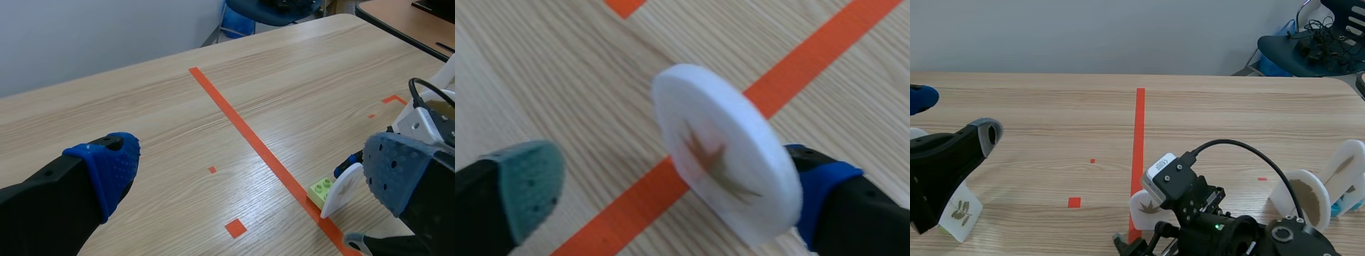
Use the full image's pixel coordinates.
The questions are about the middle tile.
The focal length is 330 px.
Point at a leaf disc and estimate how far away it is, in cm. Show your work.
Position in the image: (718, 168)
Opposite edges: (659, 73), (790, 227)
Apparent span = sqrt((790 - 659)**2 + (227 - 73)**2) = 202 px
Real span ~ 5.8 cm
Depth = focal length * real span / apparent span = 330 * 5.8 / 202 = 9.5 cm
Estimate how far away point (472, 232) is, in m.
0.087
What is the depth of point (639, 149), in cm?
16.4
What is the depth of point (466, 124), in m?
0.172
